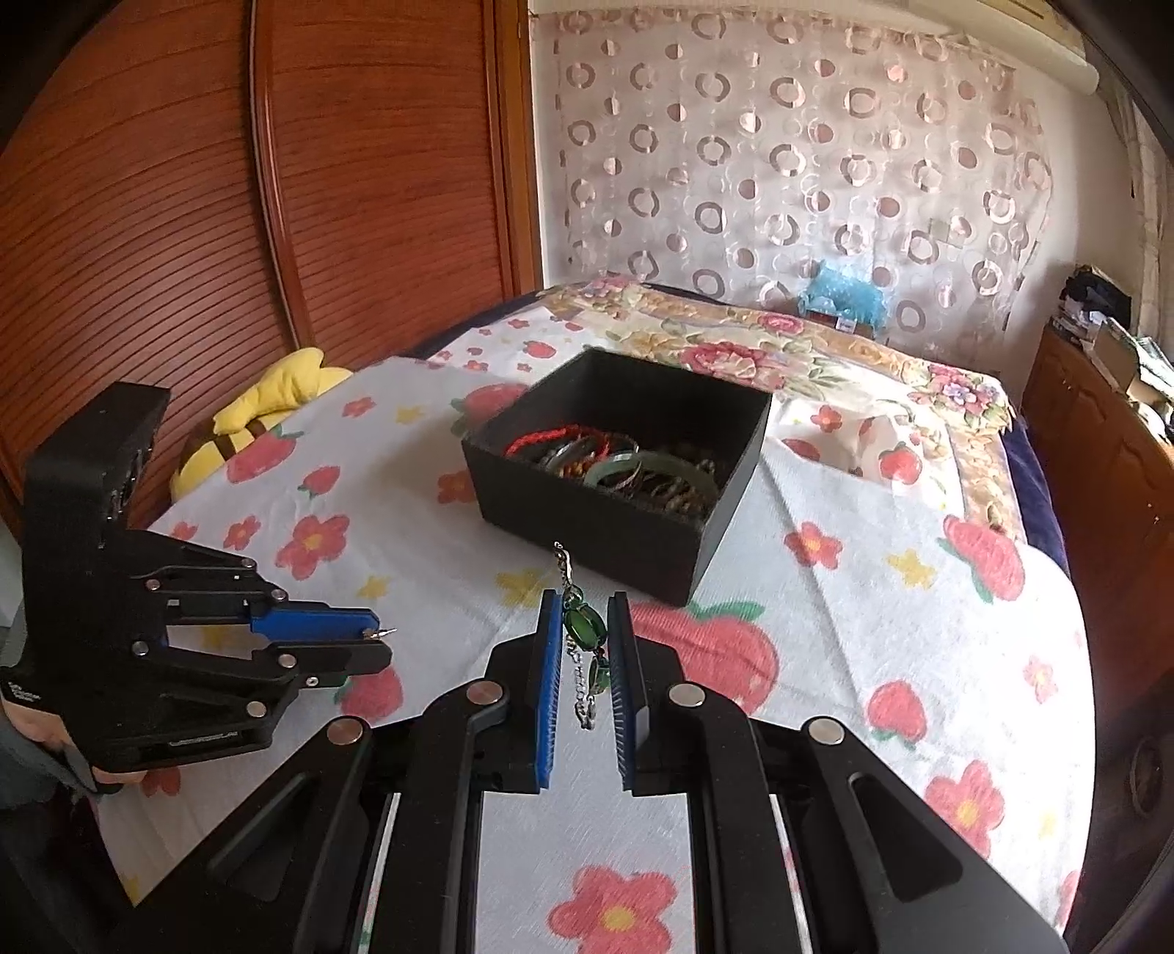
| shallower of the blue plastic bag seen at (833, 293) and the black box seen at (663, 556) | the black box |
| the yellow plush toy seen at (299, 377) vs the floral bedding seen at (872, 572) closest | the floral bedding |
